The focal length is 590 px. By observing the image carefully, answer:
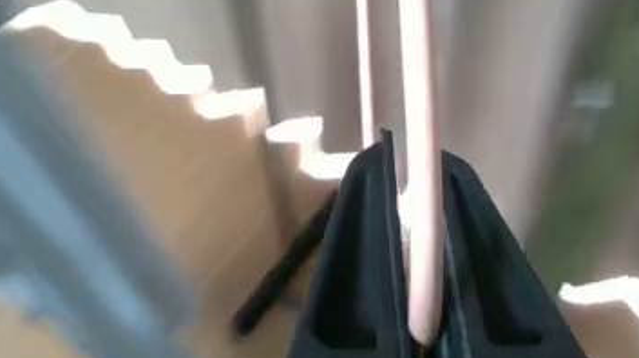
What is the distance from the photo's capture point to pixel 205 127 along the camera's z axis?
1409 millimetres

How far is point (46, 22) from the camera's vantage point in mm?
1466

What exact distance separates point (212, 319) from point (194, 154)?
0.40 m

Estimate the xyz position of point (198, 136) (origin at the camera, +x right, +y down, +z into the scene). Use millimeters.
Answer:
(-283, -98, 1401)

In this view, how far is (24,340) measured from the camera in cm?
117.4

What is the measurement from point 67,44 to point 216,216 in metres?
0.62

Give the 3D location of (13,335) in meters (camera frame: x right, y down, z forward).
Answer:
(-0.597, 0.307, 1.181)

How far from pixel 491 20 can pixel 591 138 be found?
0.840 feet

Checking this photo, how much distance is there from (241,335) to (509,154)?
0.61 metres

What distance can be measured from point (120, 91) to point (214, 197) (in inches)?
15.77

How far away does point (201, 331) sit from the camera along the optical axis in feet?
3.83

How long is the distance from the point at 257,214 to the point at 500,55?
64.2 cm

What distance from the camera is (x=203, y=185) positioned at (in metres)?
1.34

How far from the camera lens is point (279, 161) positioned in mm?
1341

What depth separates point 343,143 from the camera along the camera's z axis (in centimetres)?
125.0

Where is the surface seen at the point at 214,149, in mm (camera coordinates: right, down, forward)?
(-242, -68, 1381)

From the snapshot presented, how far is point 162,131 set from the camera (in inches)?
55.86

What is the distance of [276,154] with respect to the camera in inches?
53.10
